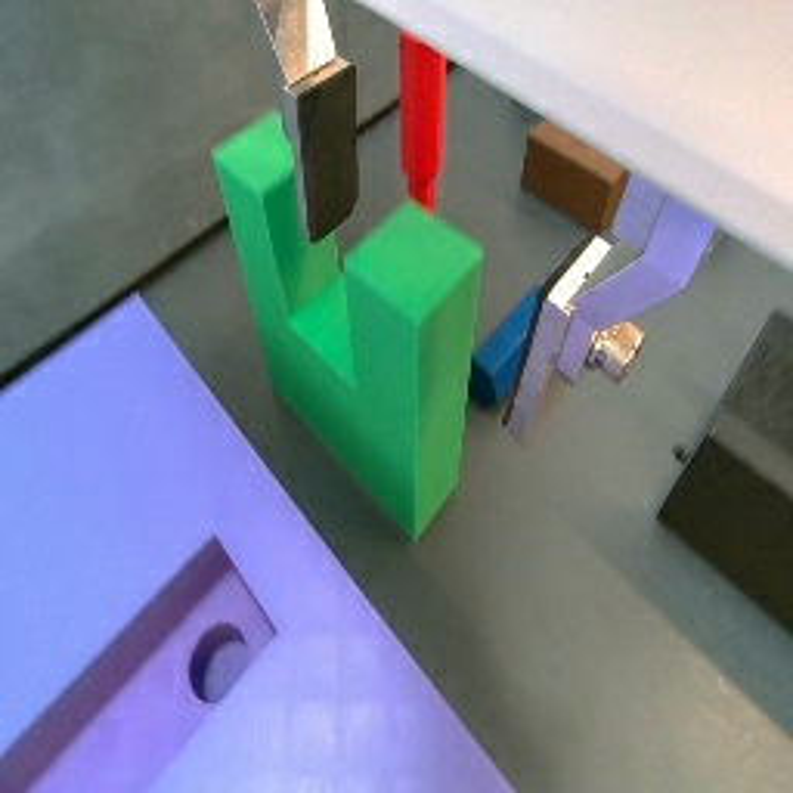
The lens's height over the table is 0.191m.
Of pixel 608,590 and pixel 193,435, pixel 608,590 is lower.
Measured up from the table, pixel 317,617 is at 0.053m.
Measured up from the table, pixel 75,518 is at 0.053m.
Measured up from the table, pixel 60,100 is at 0.069m.
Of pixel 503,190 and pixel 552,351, pixel 503,190 is lower.
